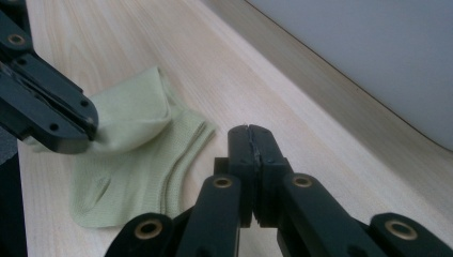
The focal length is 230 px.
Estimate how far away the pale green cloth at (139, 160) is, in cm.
17.3
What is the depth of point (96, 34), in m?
0.24
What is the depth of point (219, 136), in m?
0.16
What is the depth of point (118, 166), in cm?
16.2
